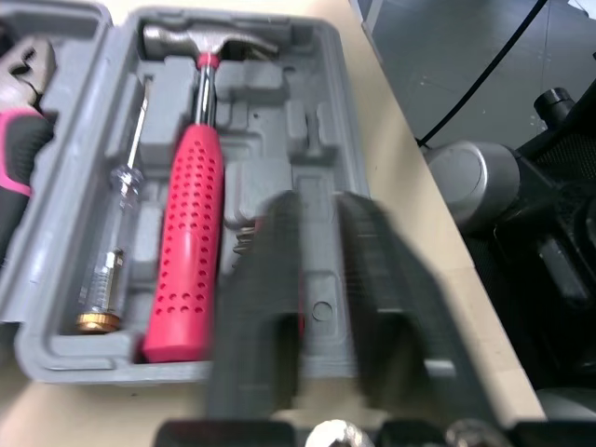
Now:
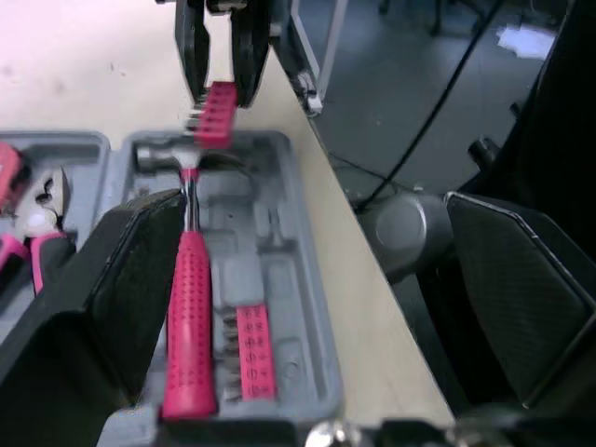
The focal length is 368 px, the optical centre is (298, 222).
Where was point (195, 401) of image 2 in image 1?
[188, 334]
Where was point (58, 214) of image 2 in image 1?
[37, 91]
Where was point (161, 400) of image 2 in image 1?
[144, 329]
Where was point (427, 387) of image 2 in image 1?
[507, 354]
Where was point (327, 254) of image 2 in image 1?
[377, 174]
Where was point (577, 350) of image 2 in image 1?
on the gripper
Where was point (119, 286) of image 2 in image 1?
on the gripper
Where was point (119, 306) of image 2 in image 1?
on the gripper
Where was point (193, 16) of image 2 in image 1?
out of view
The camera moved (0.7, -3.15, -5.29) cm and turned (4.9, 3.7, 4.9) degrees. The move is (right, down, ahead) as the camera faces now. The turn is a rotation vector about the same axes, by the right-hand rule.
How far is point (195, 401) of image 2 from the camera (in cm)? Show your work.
Same point in image 1: (188, 334)
Lens distortion: small
Corrected for the turn = (188, 334) rotated by (-4.9, -3.7, -4.9) degrees = (170, 383)
Parallax in x = 170 - 195 = -25 px
Pixels from centre = 170 - 298 = -128 px
Depth = (focal length · move right - pixels from centre · move ahead) / parallax = (368 · 0.7 - (-128) · (-5.29)) / (-25) = (257.6 - 677.12) / (-25) = -419.52 / (-25) = 16.8 cm
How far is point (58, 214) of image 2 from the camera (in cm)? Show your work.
Same point in image 1: (37, 91)
Lens distortion: small
Corrected for the turn = (37, 91) rotated by (-4.9, -3.7, -4.9) degrees = (-3, 144)
Parallax in y = 144 - 214 = -70 px
Pixels from centre = 144 - 222 = -78 px
Depth = (focal length · move down - pixels from centre · move ahead) / parallax = (368 · (-3.15) - (-78) · (-5.29)) / (-70) = (-1159.2 - 412.62) / (-70) = -1571.82 / (-70) = 22.5 cm
